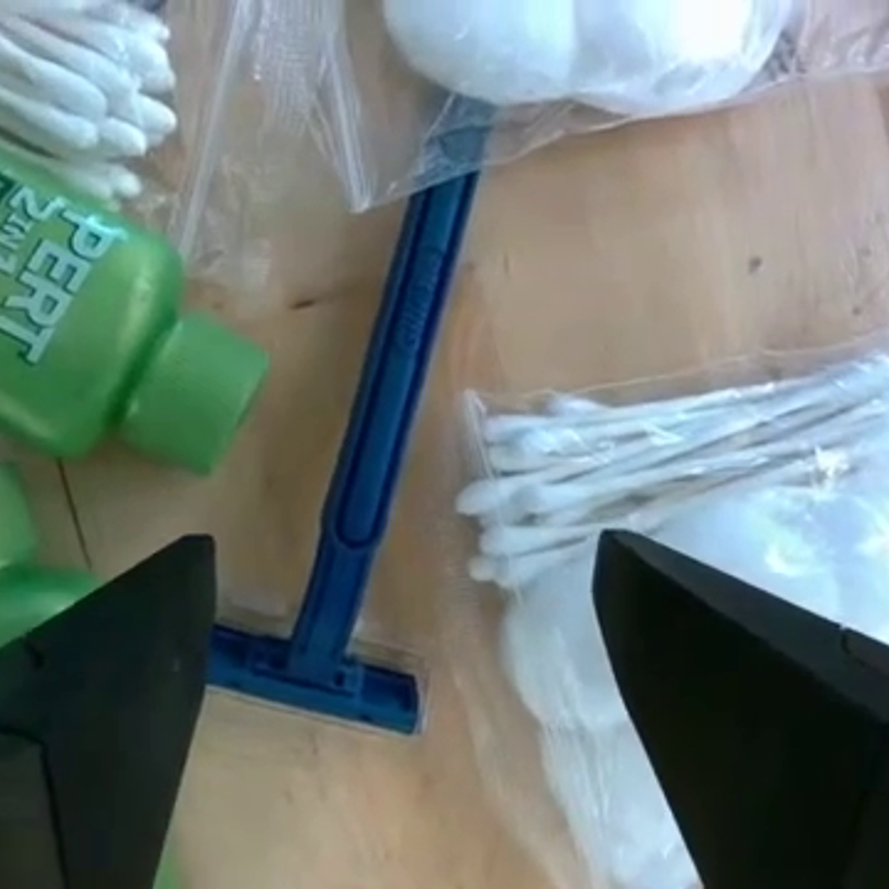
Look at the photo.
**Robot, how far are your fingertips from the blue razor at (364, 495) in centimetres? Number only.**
2.5

